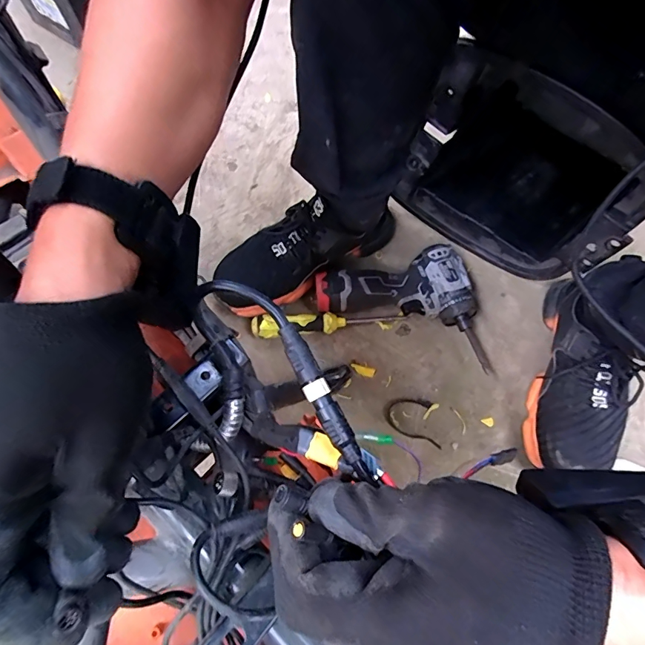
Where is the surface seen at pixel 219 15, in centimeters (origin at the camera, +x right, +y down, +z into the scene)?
(-6.2, -18.2, 24.7)

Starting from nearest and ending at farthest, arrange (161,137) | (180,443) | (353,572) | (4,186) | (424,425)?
(353,572), (161,137), (180,443), (4,186), (424,425)

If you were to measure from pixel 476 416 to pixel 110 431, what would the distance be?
1.510ft

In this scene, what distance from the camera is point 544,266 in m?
0.56

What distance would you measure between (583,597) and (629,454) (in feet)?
1.54

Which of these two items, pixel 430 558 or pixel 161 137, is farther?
pixel 161 137

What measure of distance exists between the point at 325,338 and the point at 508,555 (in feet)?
1.37

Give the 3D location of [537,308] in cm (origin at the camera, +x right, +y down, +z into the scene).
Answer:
(30.5, -1.9, 58.8)

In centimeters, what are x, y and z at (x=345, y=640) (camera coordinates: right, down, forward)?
(0.9, 11.9, 15.6)

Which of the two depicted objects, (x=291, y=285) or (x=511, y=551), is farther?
(x=291, y=285)

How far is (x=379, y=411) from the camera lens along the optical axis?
52.1 centimetres

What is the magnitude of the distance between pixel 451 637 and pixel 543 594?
3.6 centimetres

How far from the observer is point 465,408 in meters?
0.53

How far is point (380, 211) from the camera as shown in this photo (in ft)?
1.58

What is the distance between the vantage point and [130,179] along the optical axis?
0.650ft

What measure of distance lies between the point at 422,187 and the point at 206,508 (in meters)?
0.50

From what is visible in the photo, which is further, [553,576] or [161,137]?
[161,137]

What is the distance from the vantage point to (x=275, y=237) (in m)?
0.52

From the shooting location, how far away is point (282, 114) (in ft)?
2.30

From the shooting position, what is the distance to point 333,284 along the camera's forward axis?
53.4cm

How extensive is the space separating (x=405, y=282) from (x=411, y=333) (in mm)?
71

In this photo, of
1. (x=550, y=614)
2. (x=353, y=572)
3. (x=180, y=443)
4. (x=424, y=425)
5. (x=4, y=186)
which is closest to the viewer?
(x=550, y=614)

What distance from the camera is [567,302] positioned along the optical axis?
515 mm
